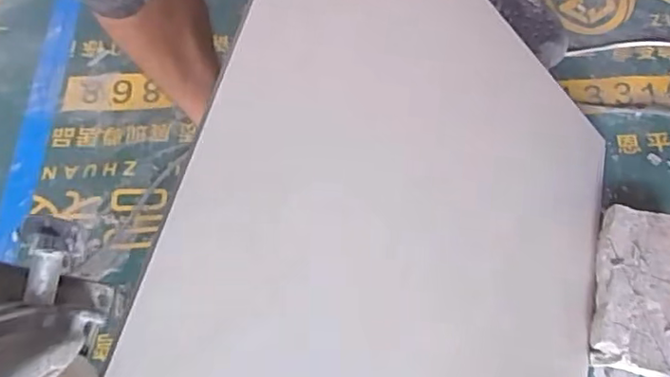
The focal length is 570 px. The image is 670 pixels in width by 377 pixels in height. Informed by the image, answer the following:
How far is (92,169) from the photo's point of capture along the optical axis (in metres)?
0.938

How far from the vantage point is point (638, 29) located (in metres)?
0.881

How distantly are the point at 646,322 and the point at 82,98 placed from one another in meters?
0.919

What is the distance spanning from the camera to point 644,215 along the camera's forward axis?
2.420 ft

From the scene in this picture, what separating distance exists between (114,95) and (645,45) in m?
0.874

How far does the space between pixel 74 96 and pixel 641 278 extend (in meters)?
0.913

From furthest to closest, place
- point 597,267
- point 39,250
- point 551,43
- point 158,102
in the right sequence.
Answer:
point 158,102 > point 551,43 > point 597,267 > point 39,250

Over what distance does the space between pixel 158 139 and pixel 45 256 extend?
67.3cm

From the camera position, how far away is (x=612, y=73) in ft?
2.863

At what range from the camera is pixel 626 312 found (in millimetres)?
691

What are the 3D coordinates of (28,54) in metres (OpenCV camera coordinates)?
(-0.504, -0.228, 1.046)

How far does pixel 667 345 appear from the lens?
2.178 ft

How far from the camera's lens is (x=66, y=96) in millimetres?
998

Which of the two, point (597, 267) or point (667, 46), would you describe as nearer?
point (597, 267)

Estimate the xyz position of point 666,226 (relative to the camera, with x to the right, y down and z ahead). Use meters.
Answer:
(0.460, 0.054, 0.722)

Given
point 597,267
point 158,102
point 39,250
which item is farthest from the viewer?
point 158,102

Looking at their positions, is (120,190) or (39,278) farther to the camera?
(120,190)

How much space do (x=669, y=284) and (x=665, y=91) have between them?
13.01 inches

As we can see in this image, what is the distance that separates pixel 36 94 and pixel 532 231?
2.692 ft

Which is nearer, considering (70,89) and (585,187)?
(585,187)

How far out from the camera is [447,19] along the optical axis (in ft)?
2.404

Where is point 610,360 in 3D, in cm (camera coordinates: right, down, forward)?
(35.7, 22.2, 68.6)

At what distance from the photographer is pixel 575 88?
2.879 ft
